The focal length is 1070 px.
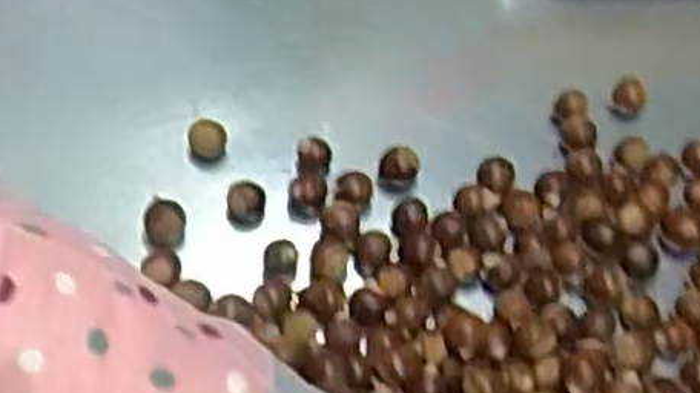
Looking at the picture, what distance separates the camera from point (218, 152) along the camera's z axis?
63.7cm

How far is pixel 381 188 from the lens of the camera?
63.5cm

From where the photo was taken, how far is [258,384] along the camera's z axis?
38.8 centimetres

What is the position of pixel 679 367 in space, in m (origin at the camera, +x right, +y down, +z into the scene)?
(0.181, 0.094, 0.585)

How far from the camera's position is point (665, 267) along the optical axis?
2.077ft

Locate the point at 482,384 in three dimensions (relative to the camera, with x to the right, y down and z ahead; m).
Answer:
(0.068, 0.096, 0.545)

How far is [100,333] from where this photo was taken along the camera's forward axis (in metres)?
0.362

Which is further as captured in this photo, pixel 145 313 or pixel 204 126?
pixel 204 126

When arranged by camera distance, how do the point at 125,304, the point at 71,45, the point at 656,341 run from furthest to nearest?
the point at 71,45, the point at 656,341, the point at 125,304

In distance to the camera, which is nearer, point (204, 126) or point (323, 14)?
point (204, 126)

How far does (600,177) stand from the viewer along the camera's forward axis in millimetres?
640

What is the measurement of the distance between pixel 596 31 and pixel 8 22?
1.347ft

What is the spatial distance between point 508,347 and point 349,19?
26.1 cm

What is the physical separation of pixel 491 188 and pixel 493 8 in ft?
0.585

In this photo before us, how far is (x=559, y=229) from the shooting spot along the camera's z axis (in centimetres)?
61.8

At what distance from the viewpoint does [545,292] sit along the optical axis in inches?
23.62

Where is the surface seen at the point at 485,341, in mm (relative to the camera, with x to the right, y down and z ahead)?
(73, 78, 570)

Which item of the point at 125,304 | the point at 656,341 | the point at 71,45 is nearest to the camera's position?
the point at 125,304

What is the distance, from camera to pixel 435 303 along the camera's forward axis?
1.927 feet

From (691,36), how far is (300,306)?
0.390 metres

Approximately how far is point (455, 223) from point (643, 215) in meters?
0.111

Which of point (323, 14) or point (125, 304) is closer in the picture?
point (125, 304)

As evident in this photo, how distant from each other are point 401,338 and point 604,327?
119 mm
